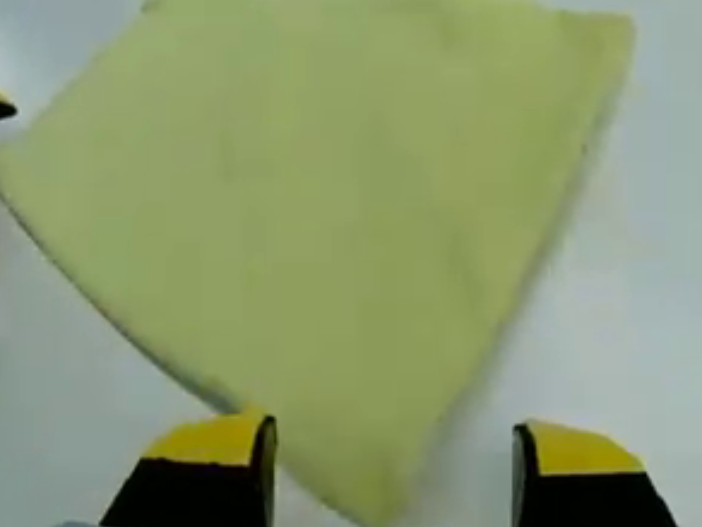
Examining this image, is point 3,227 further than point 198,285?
Yes

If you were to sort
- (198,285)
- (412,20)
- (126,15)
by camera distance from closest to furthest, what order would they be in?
(198,285) < (412,20) < (126,15)

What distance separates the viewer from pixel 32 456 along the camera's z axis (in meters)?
0.18

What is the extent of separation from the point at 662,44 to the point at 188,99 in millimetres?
236

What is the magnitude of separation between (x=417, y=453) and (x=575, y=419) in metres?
0.04

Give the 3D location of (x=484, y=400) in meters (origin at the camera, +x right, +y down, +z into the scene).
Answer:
(0.037, 0.040, 0.138)

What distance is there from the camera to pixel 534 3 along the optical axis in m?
0.20

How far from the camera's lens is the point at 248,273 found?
0.609 feet

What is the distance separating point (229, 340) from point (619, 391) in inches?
4.96

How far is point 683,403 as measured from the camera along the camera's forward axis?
0.12 metres

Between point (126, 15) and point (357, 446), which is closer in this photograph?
point (357, 446)

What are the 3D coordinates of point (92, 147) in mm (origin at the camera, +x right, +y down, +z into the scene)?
(-155, -63, 271)

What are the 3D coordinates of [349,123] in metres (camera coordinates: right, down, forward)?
(-0.001, -0.056, 0.202)

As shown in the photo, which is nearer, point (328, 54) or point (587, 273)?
point (587, 273)

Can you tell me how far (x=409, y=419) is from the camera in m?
0.14

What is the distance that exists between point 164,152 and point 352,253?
0.13 meters

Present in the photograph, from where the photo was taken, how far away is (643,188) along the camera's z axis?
5.84 inches

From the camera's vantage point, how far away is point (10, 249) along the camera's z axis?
26.2cm

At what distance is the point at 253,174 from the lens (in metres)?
0.21

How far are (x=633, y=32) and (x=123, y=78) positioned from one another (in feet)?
0.99

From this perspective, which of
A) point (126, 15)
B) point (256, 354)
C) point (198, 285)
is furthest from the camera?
point (126, 15)

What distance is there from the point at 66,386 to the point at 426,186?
17.4 centimetres

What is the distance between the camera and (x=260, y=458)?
0.10 metres
